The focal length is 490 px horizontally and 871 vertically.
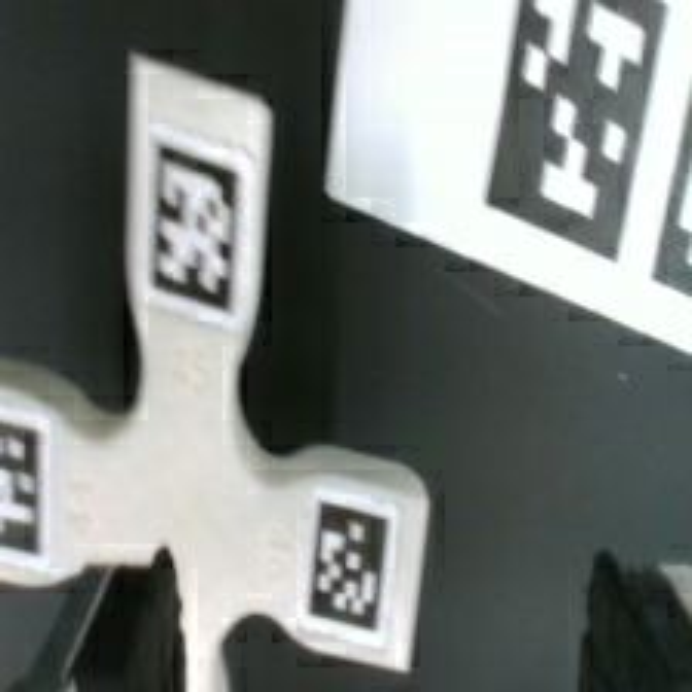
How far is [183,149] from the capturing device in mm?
117

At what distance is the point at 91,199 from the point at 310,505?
0.091m

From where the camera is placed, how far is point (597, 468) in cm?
18.0

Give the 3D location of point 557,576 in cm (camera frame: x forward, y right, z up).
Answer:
(18.5, 7.8, -5.0)

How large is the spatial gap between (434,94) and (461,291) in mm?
38

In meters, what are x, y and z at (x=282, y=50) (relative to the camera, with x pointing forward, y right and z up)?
(0.153, -0.021, 0.051)

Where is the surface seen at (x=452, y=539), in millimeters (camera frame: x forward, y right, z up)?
(181, 38, -41)

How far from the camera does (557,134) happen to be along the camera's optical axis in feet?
0.533

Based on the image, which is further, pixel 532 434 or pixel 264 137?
pixel 532 434

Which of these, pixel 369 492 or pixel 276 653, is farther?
pixel 276 653

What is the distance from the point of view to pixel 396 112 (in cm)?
15.8

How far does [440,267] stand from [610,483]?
80 millimetres

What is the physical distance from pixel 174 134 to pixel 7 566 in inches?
3.14

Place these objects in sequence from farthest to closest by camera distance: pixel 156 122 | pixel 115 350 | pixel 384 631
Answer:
pixel 115 350 > pixel 384 631 > pixel 156 122

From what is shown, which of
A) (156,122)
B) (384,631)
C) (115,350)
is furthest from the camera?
(115,350)

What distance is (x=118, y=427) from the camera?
5.03 inches

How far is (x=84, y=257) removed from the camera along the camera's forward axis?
0.158 metres

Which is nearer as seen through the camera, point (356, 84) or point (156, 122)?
point (156, 122)

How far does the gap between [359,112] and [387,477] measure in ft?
0.218

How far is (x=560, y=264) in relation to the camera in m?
0.169

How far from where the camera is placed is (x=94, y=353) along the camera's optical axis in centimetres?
16.3

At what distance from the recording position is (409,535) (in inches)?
5.35

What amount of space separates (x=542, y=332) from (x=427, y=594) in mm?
68
